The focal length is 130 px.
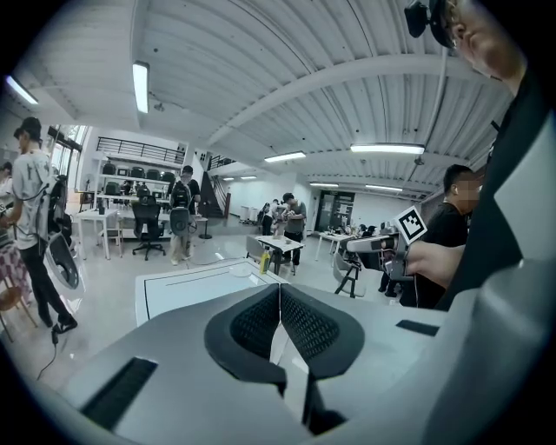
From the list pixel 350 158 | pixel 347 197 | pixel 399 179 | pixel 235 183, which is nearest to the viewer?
pixel 350 158

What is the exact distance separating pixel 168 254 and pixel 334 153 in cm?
460.4

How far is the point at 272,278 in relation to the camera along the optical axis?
86.8 cm

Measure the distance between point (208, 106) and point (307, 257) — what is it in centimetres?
438.7

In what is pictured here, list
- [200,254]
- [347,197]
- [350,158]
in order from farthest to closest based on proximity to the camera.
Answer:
1. [347,197]
2. [350,158]
3. [200,254]

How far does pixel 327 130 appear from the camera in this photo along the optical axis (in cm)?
230.8

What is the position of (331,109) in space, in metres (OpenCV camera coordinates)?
(0.864, -1.819, 1.698)

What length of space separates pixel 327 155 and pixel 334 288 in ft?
10.833

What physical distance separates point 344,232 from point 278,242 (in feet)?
10.048

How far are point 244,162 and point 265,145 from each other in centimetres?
154.1

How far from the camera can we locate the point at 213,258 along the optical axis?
8.664ft

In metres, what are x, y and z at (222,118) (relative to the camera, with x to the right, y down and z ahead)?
(-1.203, -2.199, 2.290)

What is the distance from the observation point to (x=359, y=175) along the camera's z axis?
4362 millimetres

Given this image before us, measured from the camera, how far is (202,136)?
10.432ft

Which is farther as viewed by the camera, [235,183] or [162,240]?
[235,183]

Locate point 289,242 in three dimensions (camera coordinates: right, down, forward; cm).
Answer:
(21.0, 43.0, 249.4)

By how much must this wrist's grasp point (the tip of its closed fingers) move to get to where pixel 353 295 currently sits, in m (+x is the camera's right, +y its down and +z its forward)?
(0.900, 0.869, 1.244)

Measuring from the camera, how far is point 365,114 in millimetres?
1541

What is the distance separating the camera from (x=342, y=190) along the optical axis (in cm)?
525.7

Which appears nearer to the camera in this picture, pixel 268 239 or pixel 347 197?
pixel 268 239

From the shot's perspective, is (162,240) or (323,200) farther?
(323,200)

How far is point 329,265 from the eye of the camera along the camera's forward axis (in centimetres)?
342.2

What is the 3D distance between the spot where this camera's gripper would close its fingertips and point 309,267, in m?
3.374

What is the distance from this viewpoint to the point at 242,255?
3135 mm

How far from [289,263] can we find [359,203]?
13.592ft

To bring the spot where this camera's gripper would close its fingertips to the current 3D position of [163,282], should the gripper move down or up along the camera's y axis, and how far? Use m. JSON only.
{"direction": "down", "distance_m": 0.283}

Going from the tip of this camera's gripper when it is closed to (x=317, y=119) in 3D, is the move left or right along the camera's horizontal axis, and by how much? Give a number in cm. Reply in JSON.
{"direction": "right", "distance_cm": 70.9}
